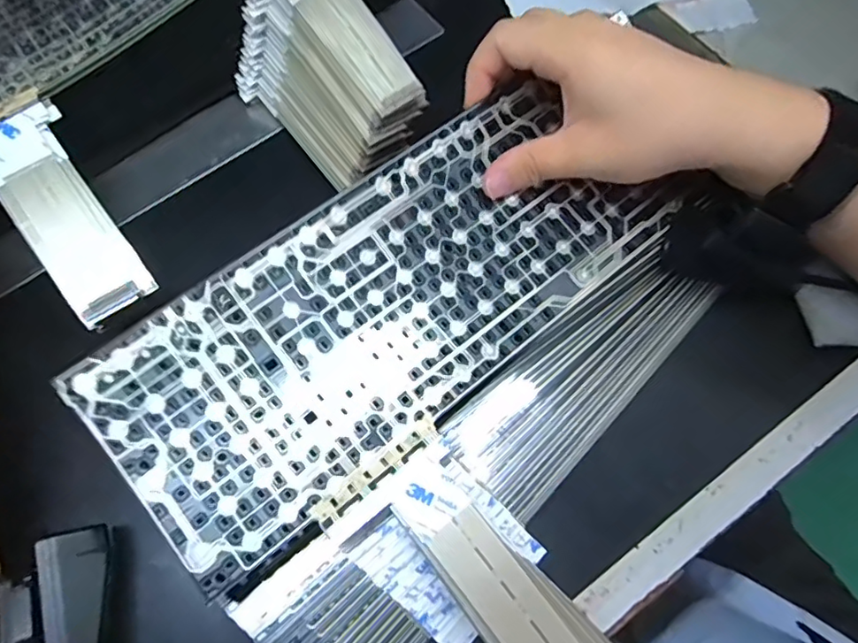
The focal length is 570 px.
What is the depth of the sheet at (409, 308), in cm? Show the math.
Edges: (159, 528), (684, 187)
Actual span ~ 31.3 cm
Apparent span = sqrt((684 - 159)**2 + (528 - 187)**2) = 626 px
Depth = focal length * actual span / apparent span = 570 * 31.3 / 626 = 28.5 cm
